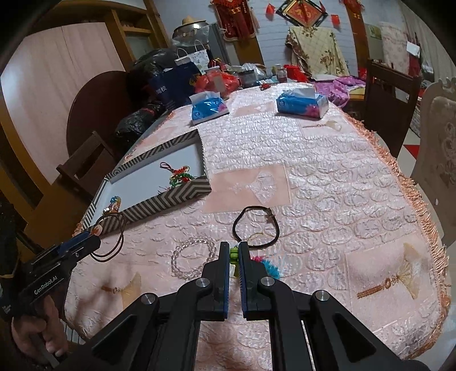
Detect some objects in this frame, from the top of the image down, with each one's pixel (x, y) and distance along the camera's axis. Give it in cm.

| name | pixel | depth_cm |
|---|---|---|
| black plastic bag | [153, 63] | 96.8 |
| red plastic bag | [294, 72] | 137.8 |
| red plastic bag | [232, 83] | 74.1 |
| dark blue paper bag | [173, 87] | 81.2 |
| purple cloth | [337, 92] | 139.2 |
| blue tissue pack | [315, 105] | 36.7 |
| blue tissue pack | [207, 106] | 55.2 |
| black plastic bag | [130, 128] | 84.5 |
| dark wooden chair | [85, 170] | 73.6 |
| striped box tray | [139, 182] | 41.5 |
| black cord bracelet | [120, 218] | 29.8 |
| clear bead bracelet | [195, 273] | 21.0 |

